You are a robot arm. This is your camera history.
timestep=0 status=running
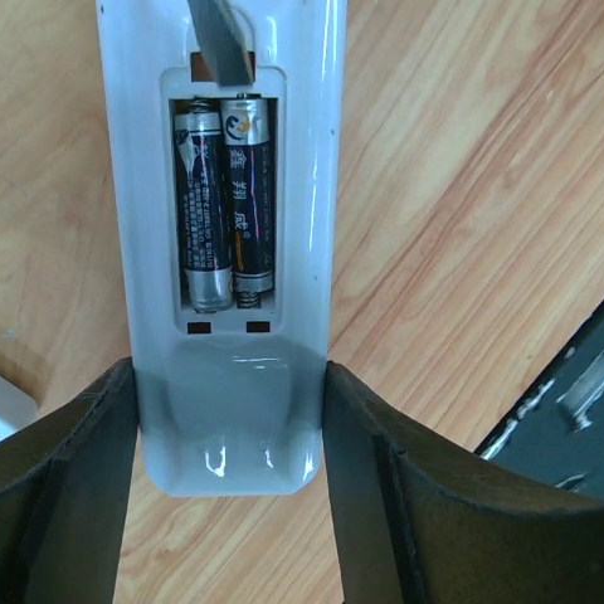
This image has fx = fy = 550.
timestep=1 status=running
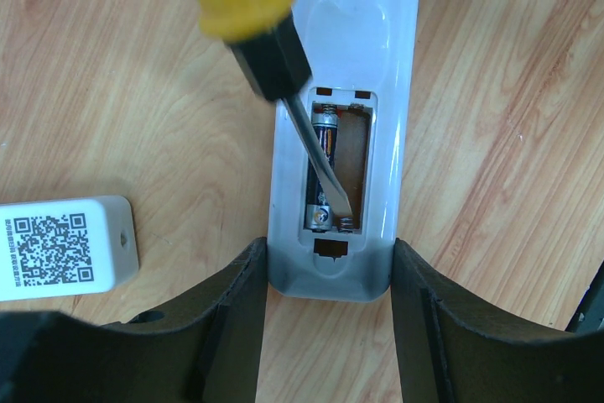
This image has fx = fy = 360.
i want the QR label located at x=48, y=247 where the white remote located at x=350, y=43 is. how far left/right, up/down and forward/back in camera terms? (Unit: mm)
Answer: 109 to the right, 72 up, 4 back
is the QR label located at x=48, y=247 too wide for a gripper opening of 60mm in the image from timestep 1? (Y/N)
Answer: N
